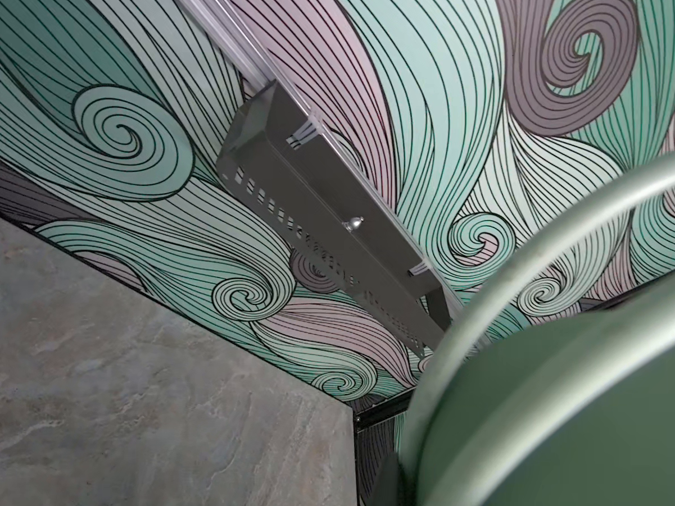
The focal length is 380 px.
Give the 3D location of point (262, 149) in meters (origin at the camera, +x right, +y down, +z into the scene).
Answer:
(-0.063, -0.087, 0.361)

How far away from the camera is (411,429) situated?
8.2cm

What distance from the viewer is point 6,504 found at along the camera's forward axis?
17.33 inches

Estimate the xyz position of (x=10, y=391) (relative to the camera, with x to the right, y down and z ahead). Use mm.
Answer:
(-347, 142, 487)

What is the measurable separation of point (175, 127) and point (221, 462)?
18.37 inches

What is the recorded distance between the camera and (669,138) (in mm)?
498

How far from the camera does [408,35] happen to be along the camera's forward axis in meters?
0.431

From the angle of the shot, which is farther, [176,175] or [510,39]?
[176,175]

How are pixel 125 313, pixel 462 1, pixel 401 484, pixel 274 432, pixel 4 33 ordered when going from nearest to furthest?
pixel 401 484 → pixel 462 1 → pixel 4 33 → pixel 125 313 → pixel 274 432

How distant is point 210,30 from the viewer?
1.335ft

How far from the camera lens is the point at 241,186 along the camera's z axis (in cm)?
38.0

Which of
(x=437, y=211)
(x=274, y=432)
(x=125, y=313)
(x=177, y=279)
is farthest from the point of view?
(x=274, y=432)

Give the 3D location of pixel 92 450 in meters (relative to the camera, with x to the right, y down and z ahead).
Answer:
(-0.284, 0.222, 0.515)

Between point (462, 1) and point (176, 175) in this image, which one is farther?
point (176, 175)

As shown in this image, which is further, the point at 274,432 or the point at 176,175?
the point at 274,432

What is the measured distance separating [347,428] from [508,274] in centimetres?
92.8

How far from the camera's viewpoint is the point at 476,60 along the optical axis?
1.454 ft

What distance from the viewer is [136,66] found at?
47.3 centimetres

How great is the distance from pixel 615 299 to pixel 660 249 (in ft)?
0.452

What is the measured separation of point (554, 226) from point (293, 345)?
0.787 metres

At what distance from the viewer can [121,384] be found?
1.889ft

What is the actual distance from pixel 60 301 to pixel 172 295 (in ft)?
0.503

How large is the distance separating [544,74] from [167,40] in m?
0.446
